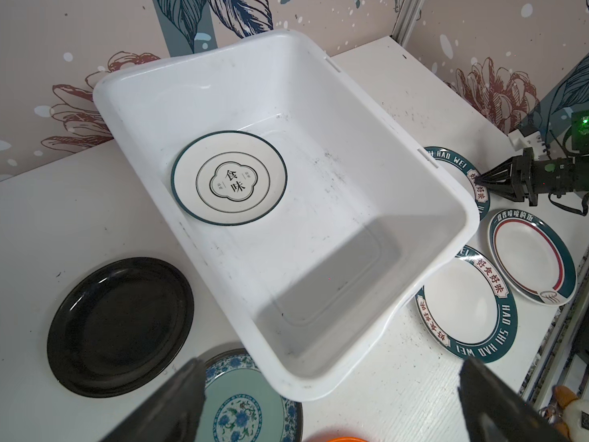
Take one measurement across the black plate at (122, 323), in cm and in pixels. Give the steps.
True size ≈ 14.6 cm
Opposite edges: (78, 285), (162, 369)
Apparent size = √((162 - 78)² + (369 - 285)²) = 119 px
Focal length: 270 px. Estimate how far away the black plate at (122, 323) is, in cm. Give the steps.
Depth = focal length × true size / apparent size = 270 × 14.6 / 119 = 33.1 cm
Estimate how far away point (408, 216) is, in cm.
43.5
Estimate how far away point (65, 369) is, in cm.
29.5
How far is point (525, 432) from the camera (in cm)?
6.5
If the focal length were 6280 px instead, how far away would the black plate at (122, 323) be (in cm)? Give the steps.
Depth = focal length × true size / apparent size = 6280 × 14.6 / 119 = 770.5 cm
